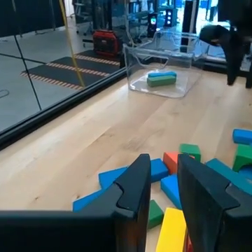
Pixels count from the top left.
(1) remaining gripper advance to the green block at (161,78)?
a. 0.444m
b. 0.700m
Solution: a
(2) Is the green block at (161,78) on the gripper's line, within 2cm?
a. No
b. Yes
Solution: a
